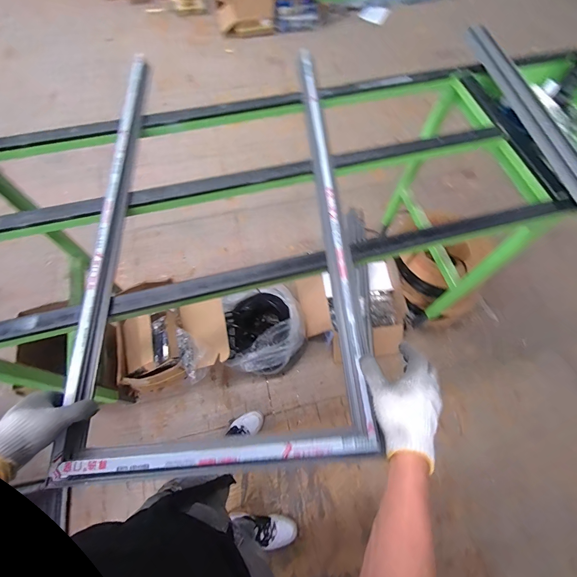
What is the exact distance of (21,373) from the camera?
0.742m

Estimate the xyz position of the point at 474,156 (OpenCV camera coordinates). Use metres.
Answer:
(1.017, -0.720, 1.705)

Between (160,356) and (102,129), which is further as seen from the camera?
(160,356)

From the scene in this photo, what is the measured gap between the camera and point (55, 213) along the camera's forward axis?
2.244 feet

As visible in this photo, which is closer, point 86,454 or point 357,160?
point 86,454

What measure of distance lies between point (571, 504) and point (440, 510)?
15.87 inches

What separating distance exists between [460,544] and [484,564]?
10.6 centimetres

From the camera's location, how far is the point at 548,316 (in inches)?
54.57

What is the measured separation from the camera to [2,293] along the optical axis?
1.520m

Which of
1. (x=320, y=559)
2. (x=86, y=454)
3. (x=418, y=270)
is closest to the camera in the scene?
(x=86, y=454)

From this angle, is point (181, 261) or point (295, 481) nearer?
point (295, 481)

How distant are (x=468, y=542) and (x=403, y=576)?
1.059 metres

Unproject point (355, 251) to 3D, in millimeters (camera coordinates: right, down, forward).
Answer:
(144, -80, 675)

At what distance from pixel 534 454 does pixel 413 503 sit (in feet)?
3.800

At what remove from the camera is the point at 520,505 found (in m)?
1.075

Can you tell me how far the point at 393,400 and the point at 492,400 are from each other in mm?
1194

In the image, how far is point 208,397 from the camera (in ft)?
4.428

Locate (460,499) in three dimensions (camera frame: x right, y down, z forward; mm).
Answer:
(649, 795, 1174)

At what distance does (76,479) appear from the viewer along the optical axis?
47.6 cm

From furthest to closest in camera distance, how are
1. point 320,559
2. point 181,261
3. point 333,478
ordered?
point 181,261, point 333,478, point 320,559

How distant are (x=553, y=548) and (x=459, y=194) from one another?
164.9cm

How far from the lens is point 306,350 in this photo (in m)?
1.438

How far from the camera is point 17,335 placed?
578 millimetres
